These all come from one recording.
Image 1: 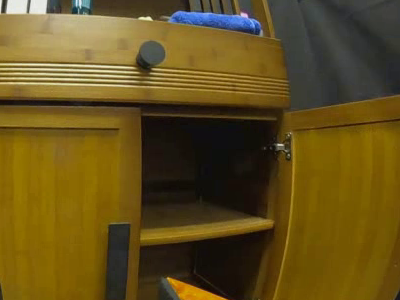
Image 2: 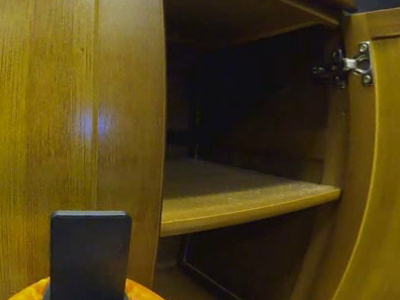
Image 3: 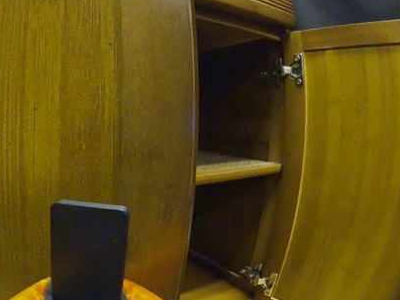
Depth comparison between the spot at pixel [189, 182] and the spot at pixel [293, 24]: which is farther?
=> The spot at pixel [293, 24] lies farther out.
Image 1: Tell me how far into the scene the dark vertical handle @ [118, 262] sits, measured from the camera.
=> About 17.5 inches from the camera.
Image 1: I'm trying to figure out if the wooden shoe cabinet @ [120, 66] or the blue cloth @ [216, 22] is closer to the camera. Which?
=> The wooden shoe cabinet.
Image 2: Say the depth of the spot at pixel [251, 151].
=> 19.0 inches or so.
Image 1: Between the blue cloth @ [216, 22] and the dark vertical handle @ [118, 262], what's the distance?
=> Looks like 19.8 inches.
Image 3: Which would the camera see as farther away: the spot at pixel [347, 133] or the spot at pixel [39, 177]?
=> The spot at pixel [347, 133], by depth.
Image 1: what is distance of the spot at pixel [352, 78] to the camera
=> Roughly 47.3 inches.
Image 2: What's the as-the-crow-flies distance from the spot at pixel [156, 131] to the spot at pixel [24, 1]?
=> My estimate is 3.8 inches.
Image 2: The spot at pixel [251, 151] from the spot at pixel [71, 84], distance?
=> About 14.9 inches.
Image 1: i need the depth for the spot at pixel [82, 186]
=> 16.6 inches, roughly.
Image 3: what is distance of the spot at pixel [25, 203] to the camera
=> Looks like 6.2 inches.
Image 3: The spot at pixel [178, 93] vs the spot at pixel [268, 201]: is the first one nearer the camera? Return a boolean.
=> True
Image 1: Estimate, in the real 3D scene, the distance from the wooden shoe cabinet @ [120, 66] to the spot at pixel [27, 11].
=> They're about 8.6 inches apart.
